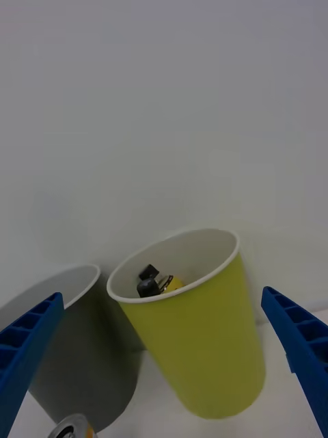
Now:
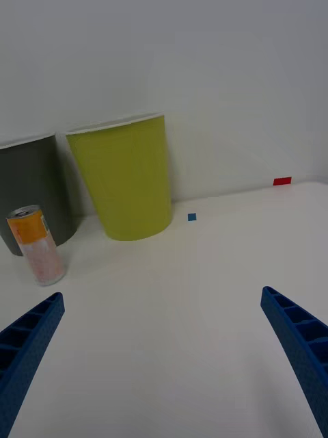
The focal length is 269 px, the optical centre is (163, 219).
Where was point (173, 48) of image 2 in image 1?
[232, 147]
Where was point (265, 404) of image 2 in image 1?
out of view
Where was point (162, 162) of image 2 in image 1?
[247, 306]
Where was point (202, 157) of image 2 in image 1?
[288, 265]
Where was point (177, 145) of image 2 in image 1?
[251, 256]
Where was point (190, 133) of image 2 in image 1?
[268, 239]
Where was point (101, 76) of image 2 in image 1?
[146, 193]
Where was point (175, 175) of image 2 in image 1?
[254, 291]
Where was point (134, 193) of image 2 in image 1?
[215, 362]
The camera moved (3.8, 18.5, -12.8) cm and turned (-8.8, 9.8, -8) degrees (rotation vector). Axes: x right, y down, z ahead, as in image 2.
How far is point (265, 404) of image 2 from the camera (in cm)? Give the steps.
In image 1: out of view, so can't triangulate
Estimated depth ≈ 23.6 cm
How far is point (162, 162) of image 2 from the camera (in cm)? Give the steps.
In image 1: (247, 306)
Lens distortion: small
Corrected for the turn = (247, 306) rotated by (8.8, -9.8, 8) degrees = (187, 267)
Disparity in y = 267 − 162 = 105 px
Pixels from centre = 267 − 219 = 48 px
Depth = (focal length × move down − pixels from centre × move ahead) ÷ disparity = (269 × 18.5 − 48 × (-12.8)) ÷ 105 = (4976.5 − (-614.4)) ÷ 105 = 5590.9 ÷ 105 = 53.2 cm
